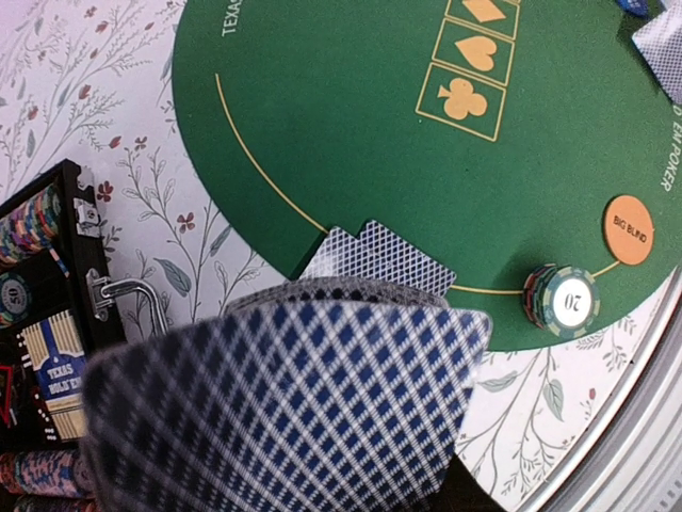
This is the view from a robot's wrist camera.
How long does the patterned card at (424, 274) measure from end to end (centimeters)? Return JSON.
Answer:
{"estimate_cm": 5.9}
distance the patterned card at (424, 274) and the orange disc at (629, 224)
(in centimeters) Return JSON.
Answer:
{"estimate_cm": 15.7}
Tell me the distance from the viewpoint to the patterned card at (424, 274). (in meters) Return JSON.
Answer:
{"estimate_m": 0.203}
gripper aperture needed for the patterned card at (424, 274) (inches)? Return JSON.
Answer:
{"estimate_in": 0.7}
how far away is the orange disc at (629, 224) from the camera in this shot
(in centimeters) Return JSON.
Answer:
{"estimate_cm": 19.7}
